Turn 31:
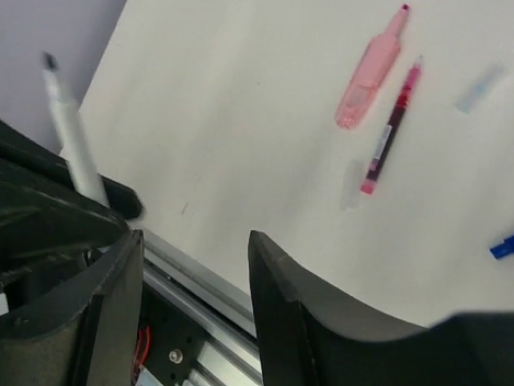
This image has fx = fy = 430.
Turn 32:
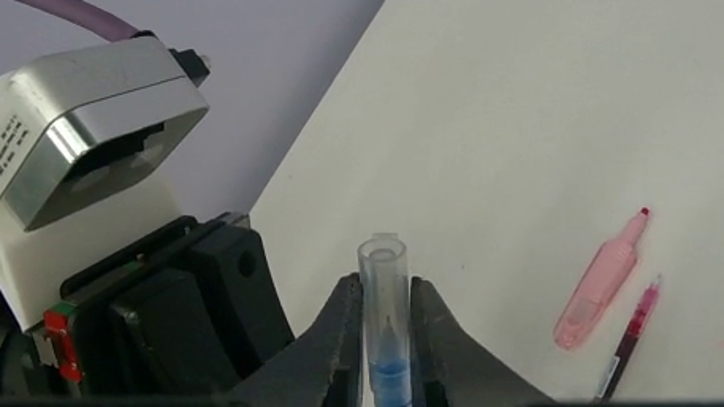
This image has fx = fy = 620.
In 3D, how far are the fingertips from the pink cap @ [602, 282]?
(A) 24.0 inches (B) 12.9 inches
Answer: (B)
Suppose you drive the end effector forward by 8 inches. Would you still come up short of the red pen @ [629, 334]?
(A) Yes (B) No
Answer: (B)
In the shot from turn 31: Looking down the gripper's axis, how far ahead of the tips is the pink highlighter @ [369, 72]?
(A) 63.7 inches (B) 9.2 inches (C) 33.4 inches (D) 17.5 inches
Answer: (B)
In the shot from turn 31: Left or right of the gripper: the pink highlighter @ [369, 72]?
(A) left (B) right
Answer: (B)
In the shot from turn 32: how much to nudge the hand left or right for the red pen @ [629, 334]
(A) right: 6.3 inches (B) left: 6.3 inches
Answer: (A)
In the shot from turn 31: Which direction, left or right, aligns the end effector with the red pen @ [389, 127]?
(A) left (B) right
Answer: (B)
